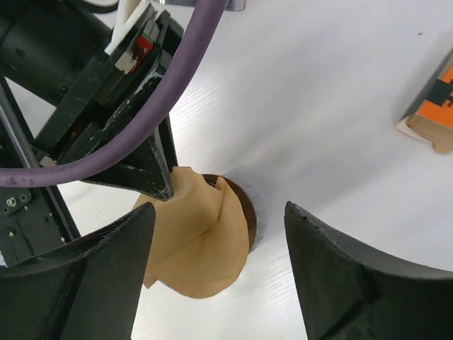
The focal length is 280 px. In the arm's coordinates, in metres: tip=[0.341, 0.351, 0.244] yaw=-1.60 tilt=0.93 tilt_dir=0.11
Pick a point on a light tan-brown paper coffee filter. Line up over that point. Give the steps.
Light tan-brown paper coffee filter: at (199, 253)
Going straight down, the gripper lands at: (236, 202)
Error right in the picture ≈ -0.034 m
Error up in the picture ≈ -0.043 m
Picture right, in the arm's axes = (cos(yaw), sin(yaw)) = (cos(-1.60), sin(-1.60)) = (-0.029, -1.000)
Picture up, in the arm's axes = (-sin(yaw), cos(yaw)) = (1.000, -0.029)
Move = error right × picture right + error up × picture up = -0.034 × (-0.029, -1.000) + (-0.043) × (1.000, -0.029) = (-0.042, 0.035) m
Goal = tip + move = (0.341, 0.351) + (-0.042, 0.035) = (0.299, 0.386) m
Distance to move = √((-0.042)² + 0.035²) = 0.055 m
Lined up to begin with (within 0.02 m)? 0.055 ≥ 0.02, so no
